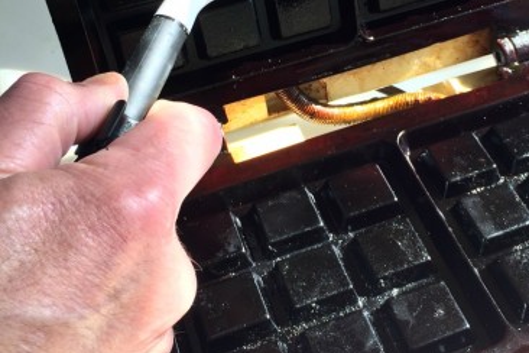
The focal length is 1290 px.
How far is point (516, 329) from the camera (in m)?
0.503
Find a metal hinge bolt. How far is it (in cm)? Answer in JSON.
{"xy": [521, 49], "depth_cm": 58.9}
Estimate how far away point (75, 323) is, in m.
0.397
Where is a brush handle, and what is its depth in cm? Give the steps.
Location: (140, 80)
Opposite edges: (80, 158), (177, 20)
Apparent size = √((177 - 80)² + (158 - 20)²) = 169 px
Physical size ≈ 6.1 cm
Depth = focal length · physical size / apparent size = 1290 · 6.1 / 169 = 46.6 cm
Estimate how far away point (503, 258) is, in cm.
52.9
